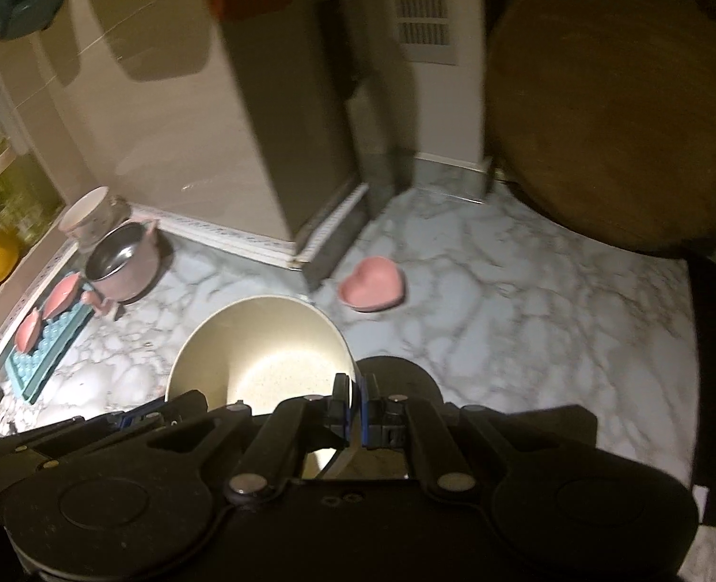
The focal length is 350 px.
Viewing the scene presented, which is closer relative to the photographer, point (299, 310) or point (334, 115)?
point (299, 310)

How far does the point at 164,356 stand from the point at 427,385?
323 mm

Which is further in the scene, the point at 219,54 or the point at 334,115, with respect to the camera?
the point at 334,115

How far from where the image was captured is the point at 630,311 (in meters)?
0.34

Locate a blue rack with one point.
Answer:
(43,356)

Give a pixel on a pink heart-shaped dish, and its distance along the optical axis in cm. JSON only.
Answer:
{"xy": [373, 283], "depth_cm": 42.0}

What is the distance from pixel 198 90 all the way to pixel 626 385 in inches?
20.20

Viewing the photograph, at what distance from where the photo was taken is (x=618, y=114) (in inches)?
10.71

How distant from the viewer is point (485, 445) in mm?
70

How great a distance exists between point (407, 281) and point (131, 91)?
397mm

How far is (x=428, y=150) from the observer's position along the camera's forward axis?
1.579ft

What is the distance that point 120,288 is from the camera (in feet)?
1.43

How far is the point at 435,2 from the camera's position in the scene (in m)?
0.30

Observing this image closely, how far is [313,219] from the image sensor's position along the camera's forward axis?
15.68 inches

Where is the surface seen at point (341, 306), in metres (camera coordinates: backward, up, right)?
(-0.410, -0.018, -0.019)

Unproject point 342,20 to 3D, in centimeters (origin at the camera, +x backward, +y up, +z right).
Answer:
(-28.9, 28.1, -1.6)

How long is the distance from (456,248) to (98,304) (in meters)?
0.51

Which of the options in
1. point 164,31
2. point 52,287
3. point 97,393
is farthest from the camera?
point 52,287

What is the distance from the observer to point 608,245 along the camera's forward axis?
40.9 centimetres
